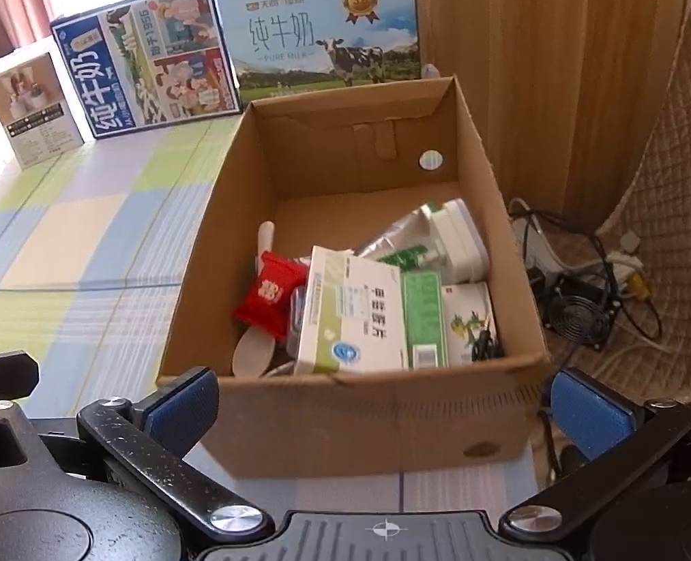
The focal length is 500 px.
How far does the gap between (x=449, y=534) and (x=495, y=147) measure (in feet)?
3.10

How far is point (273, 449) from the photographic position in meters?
0.32

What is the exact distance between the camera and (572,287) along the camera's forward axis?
0.73 m

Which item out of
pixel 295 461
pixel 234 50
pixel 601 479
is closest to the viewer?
pixel 601 479

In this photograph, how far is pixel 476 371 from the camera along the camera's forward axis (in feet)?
0.81

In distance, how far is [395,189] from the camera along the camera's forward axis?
0.57 metres

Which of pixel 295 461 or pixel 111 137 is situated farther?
pixel 111 137

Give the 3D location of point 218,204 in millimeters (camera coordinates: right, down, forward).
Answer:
(-102, -60, 399)

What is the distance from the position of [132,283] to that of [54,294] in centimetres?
11.3

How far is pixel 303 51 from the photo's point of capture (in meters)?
0.66

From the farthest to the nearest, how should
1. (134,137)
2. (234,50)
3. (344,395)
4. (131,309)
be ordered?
1. (134,137)
2. (234,50)
3. (131,309)
4. (344,395)

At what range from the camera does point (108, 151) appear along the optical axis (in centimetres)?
75.7

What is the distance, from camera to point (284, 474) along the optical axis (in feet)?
1.15

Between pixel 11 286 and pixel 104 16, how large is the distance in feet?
1.34

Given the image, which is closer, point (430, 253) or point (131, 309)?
point (430, 253)

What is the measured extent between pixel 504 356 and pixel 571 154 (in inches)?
28.10

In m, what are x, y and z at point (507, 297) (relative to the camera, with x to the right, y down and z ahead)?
(0.110, 0.012, 0.336)

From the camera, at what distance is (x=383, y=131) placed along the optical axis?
51.2cm

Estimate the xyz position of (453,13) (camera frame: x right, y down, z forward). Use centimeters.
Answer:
(16.9, -42.7, 72.6)

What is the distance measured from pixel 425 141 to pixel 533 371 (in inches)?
13.32

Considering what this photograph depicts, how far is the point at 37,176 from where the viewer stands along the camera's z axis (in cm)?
74.7

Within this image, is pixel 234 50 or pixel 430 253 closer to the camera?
pixel 430 253

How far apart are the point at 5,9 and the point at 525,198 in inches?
71.40
